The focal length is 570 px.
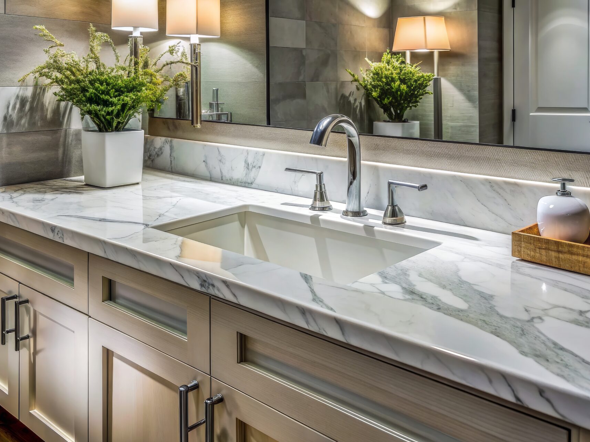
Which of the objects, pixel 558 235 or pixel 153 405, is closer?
pixel 558 235

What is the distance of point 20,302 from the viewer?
1596mm

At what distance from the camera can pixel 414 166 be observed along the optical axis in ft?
4.58

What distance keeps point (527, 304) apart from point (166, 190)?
1264 millimetres

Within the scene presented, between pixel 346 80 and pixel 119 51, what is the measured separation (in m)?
1.07

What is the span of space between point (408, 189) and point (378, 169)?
0.32 ft

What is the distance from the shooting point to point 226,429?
1023 mm

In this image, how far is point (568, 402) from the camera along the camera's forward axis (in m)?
0.58

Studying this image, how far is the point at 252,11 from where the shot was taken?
1777mm

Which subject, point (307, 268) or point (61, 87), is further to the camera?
point (61, 87)

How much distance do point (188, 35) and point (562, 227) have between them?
4.70 feet

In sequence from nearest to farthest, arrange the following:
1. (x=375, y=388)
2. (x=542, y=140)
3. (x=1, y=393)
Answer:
(x=375, y=388)
(x=542, y=140)
(x=1, y=393)

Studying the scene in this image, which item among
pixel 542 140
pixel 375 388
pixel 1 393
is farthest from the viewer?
pixel 1 393

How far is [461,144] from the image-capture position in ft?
4.20

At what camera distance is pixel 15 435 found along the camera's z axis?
6.20ft

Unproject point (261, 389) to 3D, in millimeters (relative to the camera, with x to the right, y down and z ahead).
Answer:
(-55, 280, 949)

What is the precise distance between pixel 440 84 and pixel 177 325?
0.77 metres

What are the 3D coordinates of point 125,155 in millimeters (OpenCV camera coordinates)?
(-541, -209, 1863)

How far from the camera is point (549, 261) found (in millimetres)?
979

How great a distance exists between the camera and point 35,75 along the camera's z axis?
196cm

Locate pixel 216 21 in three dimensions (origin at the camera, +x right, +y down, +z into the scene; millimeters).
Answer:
(-257, -654, 1884)

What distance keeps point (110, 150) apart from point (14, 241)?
396 mm

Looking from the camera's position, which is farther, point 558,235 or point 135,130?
point 135,130
